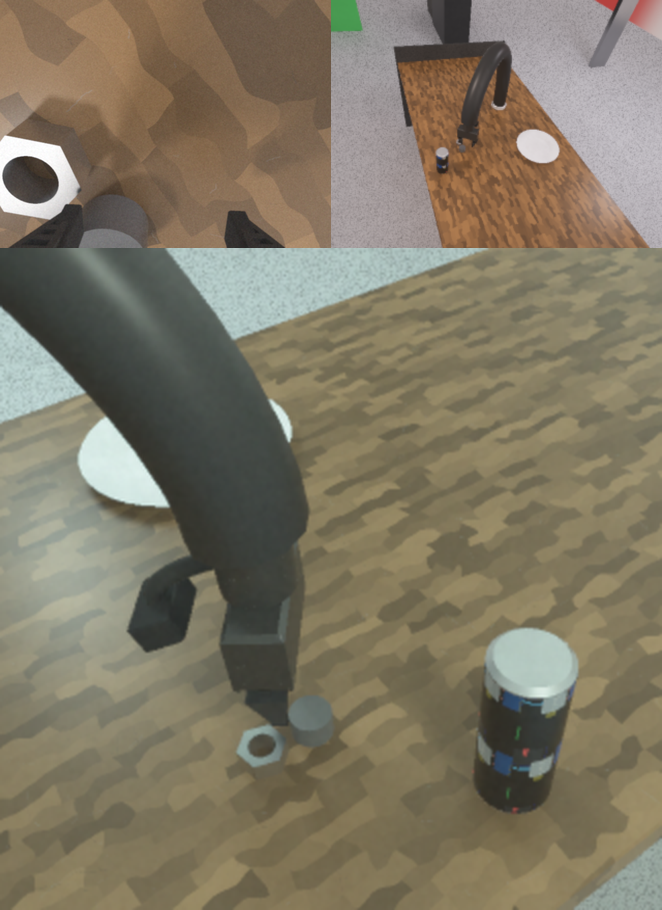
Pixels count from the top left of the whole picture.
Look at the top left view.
[request] How far is the spot at <176, 167> from where the picture was taken?
[reply] 4.5 inches.
[request] Looking at this photo, what's the depth of the cap at <113, 223>?
[reply] 4.0 inches.
[request] How far does the camera sit from the nut at <28, 185>?
[reply] 4.1 inches.
[request] What distance separates the spot at <297, 149> from the camera?
[reply] 4.5 inches.
[request] Judging from the image, how far is the nut at <28, 185> from the cap at <113, 223>?
[reply] 1.5 inches.
[request] What's the distance between the spot at <2, 42> and the spot at <297, 149>?
[reply] 4.7 inches.
